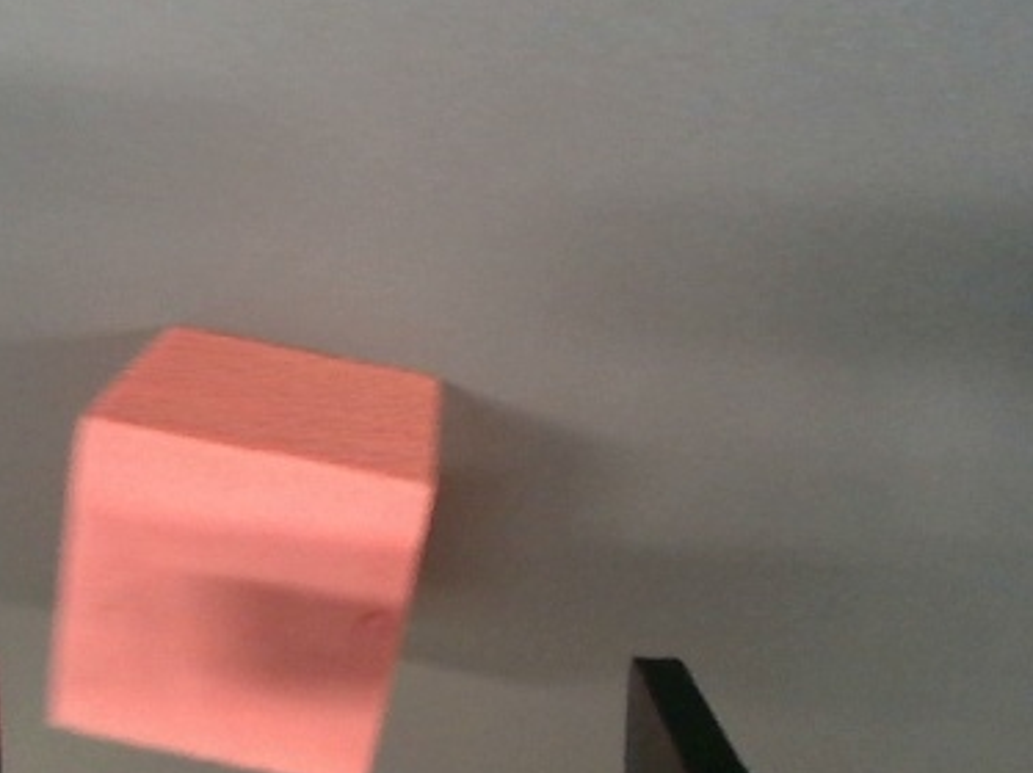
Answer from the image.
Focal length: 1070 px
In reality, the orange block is 59 millimeters wide.
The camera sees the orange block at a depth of 179 millimeters.
